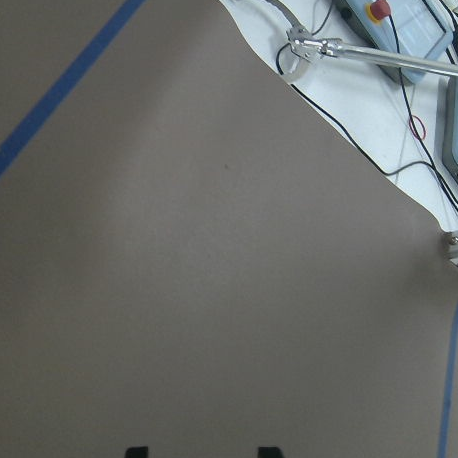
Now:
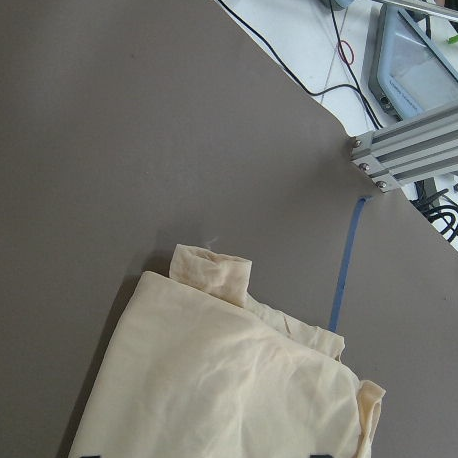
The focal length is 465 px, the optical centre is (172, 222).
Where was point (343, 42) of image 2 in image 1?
[414, 117]
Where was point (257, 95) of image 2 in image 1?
[349, 195]
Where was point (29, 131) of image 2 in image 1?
[129, 258]
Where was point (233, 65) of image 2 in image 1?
[324, 165]
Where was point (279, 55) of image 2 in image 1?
[352, 136]
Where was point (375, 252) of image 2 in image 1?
out of view
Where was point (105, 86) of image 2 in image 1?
[202, 201]
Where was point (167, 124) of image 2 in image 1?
[263, 236]
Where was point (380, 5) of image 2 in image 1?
[448, 78]
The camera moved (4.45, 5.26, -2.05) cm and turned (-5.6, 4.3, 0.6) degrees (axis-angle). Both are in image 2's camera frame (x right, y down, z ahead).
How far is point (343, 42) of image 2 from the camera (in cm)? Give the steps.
In image 1: (414, 117)
Lens distortion: small
With the camera's turn undone = (414, 117) rotated by (5.6, -4.3, -0.6) degrees = (376, 70)
Disparity in x = 376 - 343 = 33 px
Pixels from centre = 376 - 172 = 204 px
Depth = (focal length * move right - pixels from centre * move ahead) / disparity = (465 * 4.45 - 204 * (-2.05)) / 33 = (2069.25 - (-418.2)) / 33 = 2487.45 / 33 = 75.4 cm
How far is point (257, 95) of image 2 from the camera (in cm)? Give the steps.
In image 1: (349, 195)
Lens distortion: small
With the camera's turn undone = (349, 195) rotated by (5.6, -4.3, -0.6) degrees = (311, 149)
Disparity in x = 311 - 257 = 54 px
Pixels from centre = 311 - 172 = 139 px
Depth = (focal length * move right - pixels from centre * move ahead) / disparity = (465 * 4.45 - 139 * (-2.05)) / 54 = (2069.25 - (-284.95)) / 54 = 2354.2 / 54 = 43.6 cm
